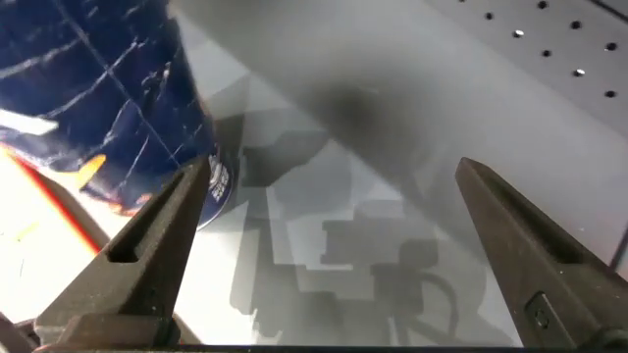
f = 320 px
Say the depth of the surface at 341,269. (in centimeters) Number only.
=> 18.9
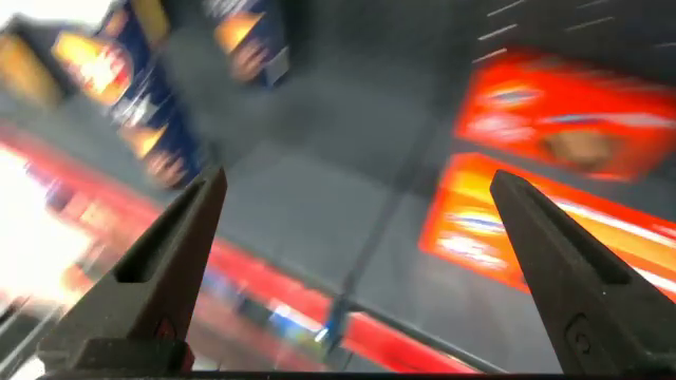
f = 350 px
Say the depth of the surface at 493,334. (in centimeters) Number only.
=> 28.6
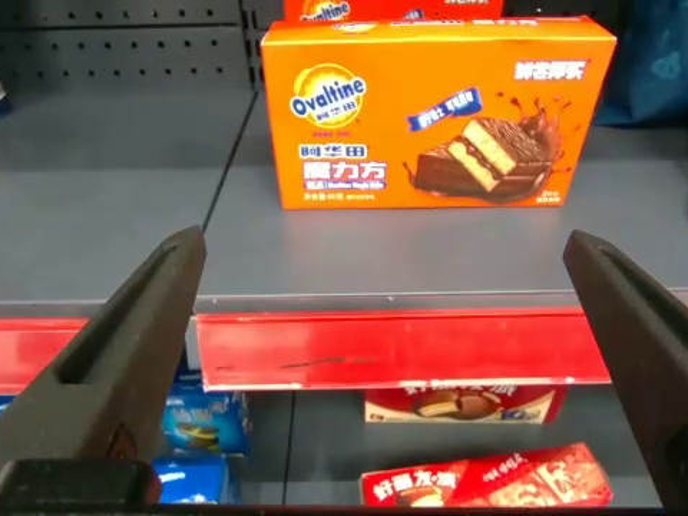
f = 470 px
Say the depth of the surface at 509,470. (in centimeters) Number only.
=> 48.3
